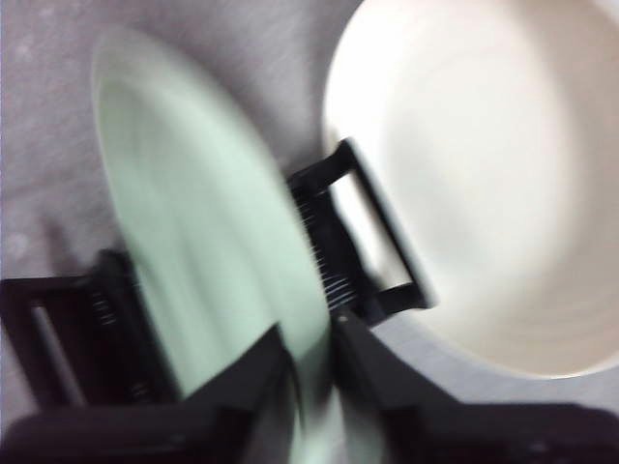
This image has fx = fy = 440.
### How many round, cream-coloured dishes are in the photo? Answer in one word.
One

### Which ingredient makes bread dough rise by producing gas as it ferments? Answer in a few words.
Yeast

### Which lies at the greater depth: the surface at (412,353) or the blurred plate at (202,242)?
The surface at (412,353).

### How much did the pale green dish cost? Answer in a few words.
Can't tell from the photo.

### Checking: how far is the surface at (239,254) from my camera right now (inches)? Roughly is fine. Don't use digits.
Six inches.

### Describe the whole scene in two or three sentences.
A pale green dish, seen at a steep angle, and a round cream-coloured dish are on or above a grey surface. Dark gripper parts show around the green dish and along the bottom edge. The picture is somewhat blurry.

